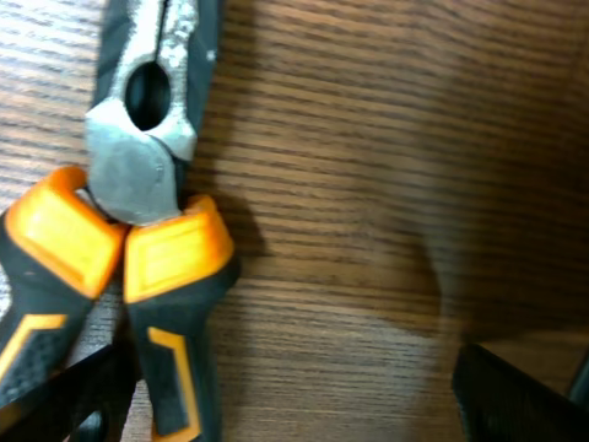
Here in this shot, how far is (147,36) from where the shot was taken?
6.3 centimetres

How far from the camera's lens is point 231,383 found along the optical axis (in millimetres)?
102

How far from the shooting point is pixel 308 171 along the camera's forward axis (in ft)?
0.277

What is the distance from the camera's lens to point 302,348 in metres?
0.100

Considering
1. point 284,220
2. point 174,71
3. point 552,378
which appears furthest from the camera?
point 552,378

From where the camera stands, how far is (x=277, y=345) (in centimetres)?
9.9

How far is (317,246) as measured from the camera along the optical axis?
90 millimetres

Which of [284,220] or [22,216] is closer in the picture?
[22,216]

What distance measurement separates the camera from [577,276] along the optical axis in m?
0.100

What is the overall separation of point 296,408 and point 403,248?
0.173 feet

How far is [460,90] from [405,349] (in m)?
0.064

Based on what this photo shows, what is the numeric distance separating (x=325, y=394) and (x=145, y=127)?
8.1 centimetres

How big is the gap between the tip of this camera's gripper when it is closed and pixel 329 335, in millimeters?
11

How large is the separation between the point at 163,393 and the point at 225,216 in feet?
0.122

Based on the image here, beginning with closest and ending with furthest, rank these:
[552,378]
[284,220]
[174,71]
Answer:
[174,71] → [284,220] → [552,378]

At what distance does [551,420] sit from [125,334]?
87 millimetres

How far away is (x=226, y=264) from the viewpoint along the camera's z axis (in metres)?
0.076

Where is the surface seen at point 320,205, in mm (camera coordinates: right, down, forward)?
(6, -3, 87)

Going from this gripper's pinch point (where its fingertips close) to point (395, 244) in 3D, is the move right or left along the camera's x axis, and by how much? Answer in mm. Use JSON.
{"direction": "right", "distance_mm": 24}

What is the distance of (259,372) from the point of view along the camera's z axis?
0.102 meters

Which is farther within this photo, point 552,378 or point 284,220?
point 552,378

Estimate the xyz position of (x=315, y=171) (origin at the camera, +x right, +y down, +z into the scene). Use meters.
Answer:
(0.005, -0.010, 0.084)

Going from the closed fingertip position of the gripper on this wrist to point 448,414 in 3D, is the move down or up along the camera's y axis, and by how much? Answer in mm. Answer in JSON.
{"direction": "down", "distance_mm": 21}

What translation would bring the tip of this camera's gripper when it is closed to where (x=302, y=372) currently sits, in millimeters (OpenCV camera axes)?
(2, 5, 8)

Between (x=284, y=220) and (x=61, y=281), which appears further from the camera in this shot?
(x=284, y=220)

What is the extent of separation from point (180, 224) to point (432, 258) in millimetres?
58

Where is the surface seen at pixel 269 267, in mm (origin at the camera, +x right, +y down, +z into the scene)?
(-6, 11, 91)
